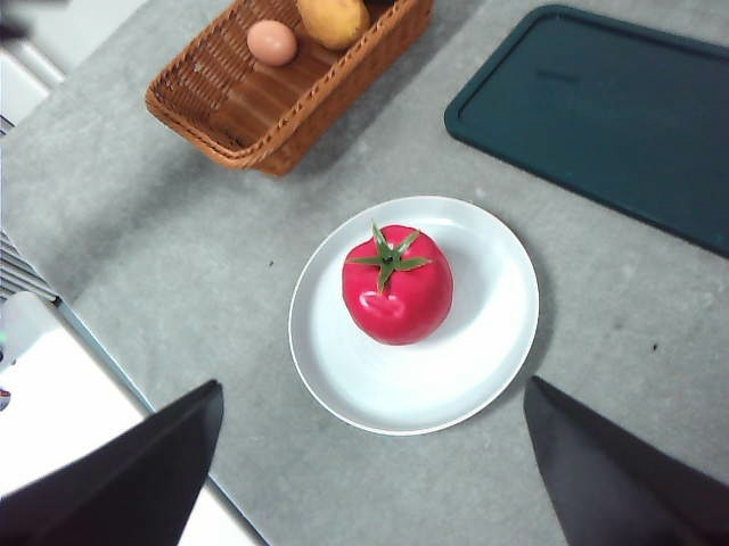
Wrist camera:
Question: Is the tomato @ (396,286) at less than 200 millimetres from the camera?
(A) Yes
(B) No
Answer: (B)

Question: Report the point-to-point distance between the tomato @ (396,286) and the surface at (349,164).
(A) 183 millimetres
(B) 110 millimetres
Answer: (A)

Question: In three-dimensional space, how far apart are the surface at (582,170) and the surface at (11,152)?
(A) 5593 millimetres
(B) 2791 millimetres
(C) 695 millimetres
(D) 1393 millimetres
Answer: (C)

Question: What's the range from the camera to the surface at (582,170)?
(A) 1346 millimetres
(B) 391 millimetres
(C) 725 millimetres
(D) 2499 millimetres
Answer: (B)

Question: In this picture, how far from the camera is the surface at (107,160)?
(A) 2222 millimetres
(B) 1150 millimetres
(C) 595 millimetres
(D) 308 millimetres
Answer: (C)

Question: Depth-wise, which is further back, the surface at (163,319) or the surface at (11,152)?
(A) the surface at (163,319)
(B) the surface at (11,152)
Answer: (B)

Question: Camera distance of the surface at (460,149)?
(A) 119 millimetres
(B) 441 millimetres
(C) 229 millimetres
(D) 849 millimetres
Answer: (B)

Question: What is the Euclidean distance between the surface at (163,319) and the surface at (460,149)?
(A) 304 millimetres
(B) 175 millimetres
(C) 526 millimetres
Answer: (A)

